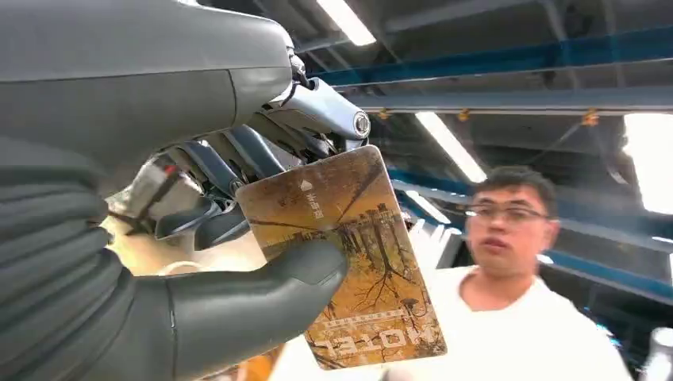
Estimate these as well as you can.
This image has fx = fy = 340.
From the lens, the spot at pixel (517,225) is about 24 inches away.
